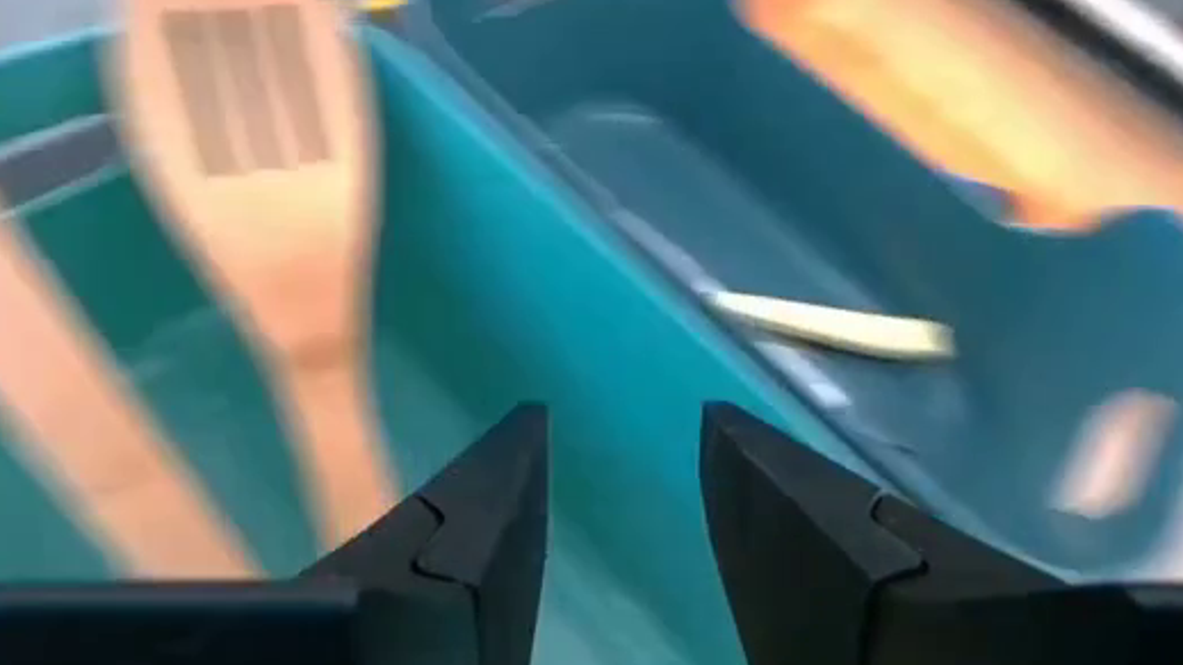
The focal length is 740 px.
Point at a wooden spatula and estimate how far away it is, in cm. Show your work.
Position in the image: (242, 92)
Endpoints: (189, 254), (377, 199)
Size in pixels = √((377 − 189)² + (254 − 199)²) = 196 px
Physical size ≈ 4.8 cm
Distance from the camera = focal length × physical size ÷ size in pixels = 740 × 4.8 ÷ 196 = 18.1 cm
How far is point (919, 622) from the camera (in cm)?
5.3
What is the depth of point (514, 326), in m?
0.229
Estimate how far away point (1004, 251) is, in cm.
30.9
